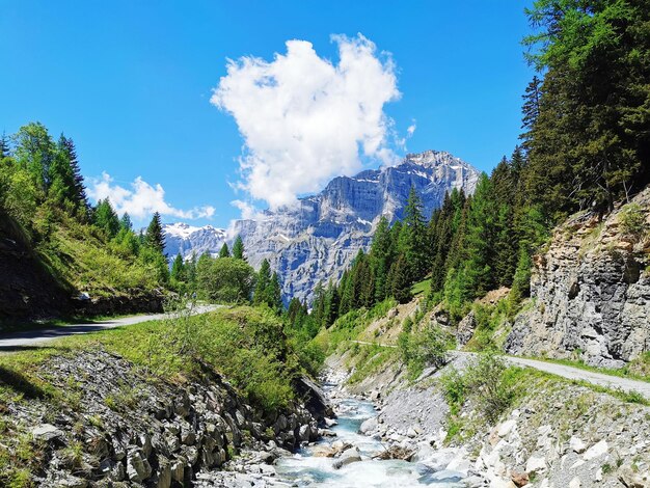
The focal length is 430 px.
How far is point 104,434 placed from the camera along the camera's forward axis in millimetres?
11617

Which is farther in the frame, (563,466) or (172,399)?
(172,399)

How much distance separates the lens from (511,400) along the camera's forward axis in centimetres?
2119

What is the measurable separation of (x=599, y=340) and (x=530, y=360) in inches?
192

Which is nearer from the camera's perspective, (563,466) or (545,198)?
(563,466)

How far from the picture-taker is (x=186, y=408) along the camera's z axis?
17.4 m

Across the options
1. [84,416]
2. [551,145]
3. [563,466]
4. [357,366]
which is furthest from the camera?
[357,366]

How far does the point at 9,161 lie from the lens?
53.0 metres

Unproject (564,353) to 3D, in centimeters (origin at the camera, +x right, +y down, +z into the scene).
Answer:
(1675, 767, 2977)

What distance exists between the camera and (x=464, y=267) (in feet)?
224

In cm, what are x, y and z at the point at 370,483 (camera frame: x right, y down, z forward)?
(198, 1049, 1864)

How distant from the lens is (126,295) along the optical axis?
134 ft

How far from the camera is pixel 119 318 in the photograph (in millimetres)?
35688

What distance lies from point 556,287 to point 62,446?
3375 centimetres

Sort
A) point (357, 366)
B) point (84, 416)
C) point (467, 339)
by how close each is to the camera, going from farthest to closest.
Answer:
1. point (357, 366)
2. point (467, 339)
3. point (84, 416)

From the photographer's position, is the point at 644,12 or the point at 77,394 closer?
the point at 77,394

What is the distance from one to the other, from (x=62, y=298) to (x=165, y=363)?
17603mm

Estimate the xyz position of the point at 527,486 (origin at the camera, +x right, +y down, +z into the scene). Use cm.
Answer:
(715, 854, 1498)

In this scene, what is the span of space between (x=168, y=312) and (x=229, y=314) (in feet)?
40.4

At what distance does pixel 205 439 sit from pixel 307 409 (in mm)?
18006

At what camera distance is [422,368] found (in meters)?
38.3

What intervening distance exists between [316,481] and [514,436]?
8.84m

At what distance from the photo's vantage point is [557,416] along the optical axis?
17.0m
